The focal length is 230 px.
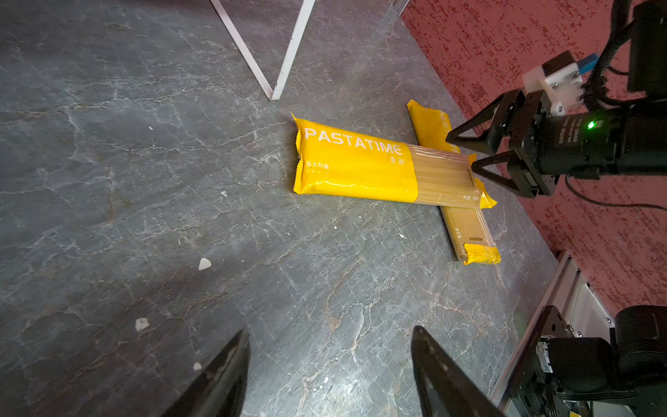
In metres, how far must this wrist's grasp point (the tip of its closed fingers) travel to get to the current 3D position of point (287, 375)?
0.11

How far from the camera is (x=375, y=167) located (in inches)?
10.92

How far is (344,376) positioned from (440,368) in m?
0.15

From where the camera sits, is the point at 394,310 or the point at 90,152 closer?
the point at 90,152

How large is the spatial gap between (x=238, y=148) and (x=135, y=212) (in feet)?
0.33

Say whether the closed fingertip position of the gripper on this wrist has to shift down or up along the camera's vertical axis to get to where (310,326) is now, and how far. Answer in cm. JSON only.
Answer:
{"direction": "down", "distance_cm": 4.3}

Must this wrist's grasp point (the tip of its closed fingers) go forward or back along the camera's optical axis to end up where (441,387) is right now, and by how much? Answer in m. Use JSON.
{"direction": "back", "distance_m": 0.025}

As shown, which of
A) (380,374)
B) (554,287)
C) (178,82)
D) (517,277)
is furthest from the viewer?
(554,287)

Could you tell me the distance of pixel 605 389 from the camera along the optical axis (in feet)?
0.81

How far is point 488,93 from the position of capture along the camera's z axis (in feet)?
1.85

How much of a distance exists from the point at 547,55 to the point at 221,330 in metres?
0.70

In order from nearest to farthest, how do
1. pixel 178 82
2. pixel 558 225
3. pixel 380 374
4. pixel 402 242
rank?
pixel 380 374
pixel 178 82
pixel 402 242
pixel 558 225

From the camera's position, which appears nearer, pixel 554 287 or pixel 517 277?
pixel 517 277

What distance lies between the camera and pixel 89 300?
0.14 metres

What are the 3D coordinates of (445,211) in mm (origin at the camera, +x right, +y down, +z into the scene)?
(166, 6, 341)

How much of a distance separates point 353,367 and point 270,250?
0.12m

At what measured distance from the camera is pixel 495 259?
12.93 inches

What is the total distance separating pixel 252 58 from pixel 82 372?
1.013 ft

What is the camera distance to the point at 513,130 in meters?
0.24

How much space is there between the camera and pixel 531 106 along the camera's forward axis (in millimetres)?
244

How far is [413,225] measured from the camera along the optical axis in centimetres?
31.2

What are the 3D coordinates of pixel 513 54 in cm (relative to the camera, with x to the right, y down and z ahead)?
(40.0, -31.2, 51.1)

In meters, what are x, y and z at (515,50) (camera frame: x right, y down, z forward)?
(0.400, -0.317, 0.507)

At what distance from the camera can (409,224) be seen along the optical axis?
30.8 cm

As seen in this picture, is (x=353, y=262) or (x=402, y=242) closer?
(x=353, y=262)

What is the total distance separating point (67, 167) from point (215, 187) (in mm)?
94

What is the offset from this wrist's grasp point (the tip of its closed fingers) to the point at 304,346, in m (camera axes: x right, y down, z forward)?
(-0.021, 0.055, 0.095)
